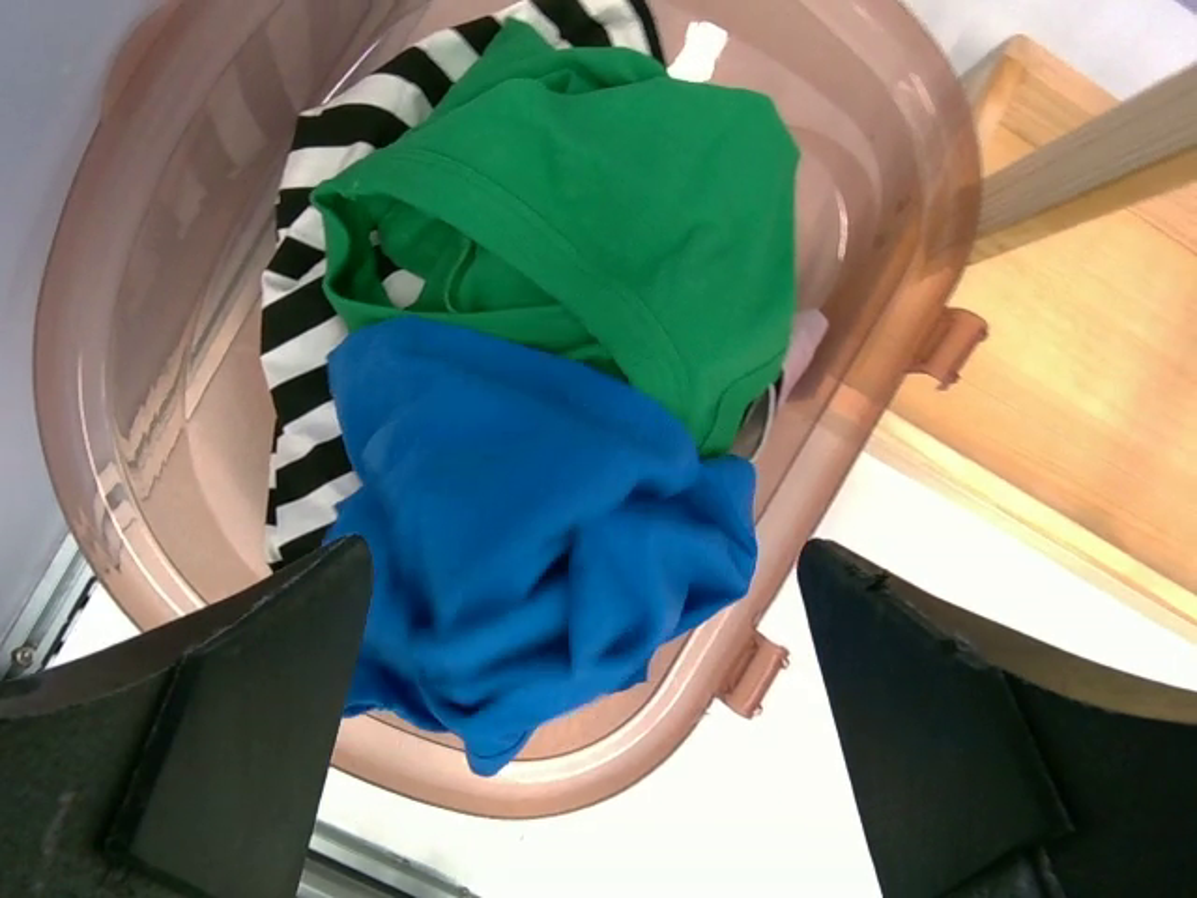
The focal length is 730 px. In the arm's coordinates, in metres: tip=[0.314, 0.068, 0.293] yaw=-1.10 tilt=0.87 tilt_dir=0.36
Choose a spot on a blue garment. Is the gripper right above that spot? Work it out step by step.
Blue garment: pixel (547, 522)
Going straight down, the gripper lands at: (550, 507)
Offset right in the image ≈ -0.002 m
Offset up in the image ≈ -0.006 m
Image right, in the arm's axes = (cos(yaw), sin(yaw)) = (cos(-1.10), sin(-1.10)) = (0.454, -0.891)
Image up, in the arm's axes = (-sin(yaw), cos(yaw)) = (0.891, 0.454)
Move = offset right * image right + offset up * image up = -0.002 * (0.454, -0.891) + (-0.006) * (0.891, 0.454) = (-0.006, -0.001) m
New position = tip + move = (0.314, 0.068) + (-0.006, -0.001) = (0.308, 0.067) m
Distance to move = sqrt((-0.006)^2 + (-0.001)^2) = 0.006 m
Lined up (within 0.02 m)? 0.006 < 0.02, so yes
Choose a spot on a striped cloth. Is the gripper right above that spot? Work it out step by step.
Striped cloth: pixel (367, 116)
Going straight down, the gripper lands at: (550, 507)
Offset right in the image ≈ -0.085 m
Offset up in the image ≈ 0.184 m
Image right, in the arm's axes = (cos(yaw), sin(yaw)) = (cos(-1.10), sin(-1.10)) = (0.454, -0.891)
Image up, in the arm's axes = (-sin(yaw), cos(yaw)) = (0.891, 0.454)
Move = offset right * image right + offset up * image up = -0.085 * (0.454, -0.891) + 0.184 * (0.891, 0.454) = (0.125, 0.159) m
New position = tip + move = (0.314, 0.068) + (0.125, 0.159) = (0.439, 0.227) m
Distance to move = sqrt(0.125^2 + 0.159^2) = 0.202 m
Lined up (within 0.02 m)? 0.202 >= 0.02, so no
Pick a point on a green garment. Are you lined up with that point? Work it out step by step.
Green garment: pixel (588, 206)
Going straight down, the gripper lands at: (550, 507)
Offset right in the image ≈ 0.014 m
Offset up in the image ≈ 0.118 m
Image right, in the arm's axes = (cos(yaw), sin(yaw)) = (cos(-1.10), sin(-1.10)) = (0.454, -0.891)
Image up, in the arm's axes = (-sin(yaw), cos(yaw)) = (0.891, 0.454)
Move = offset right * image right + offset up * image up = 0.014 * (0.454, -0.891) + 0.118 * (0.891, 0.454) = (0.111, 0.041) m
New position = tip + move = (0.314, 0.068) + (0.111, 0.041) = (0.425, 0.109) m
Distance to move = sqrt(0.111^2 + 0.041^2) = 0.118 m
Lined up (within 0.02 m)? 0.118 >= 0.02, so no
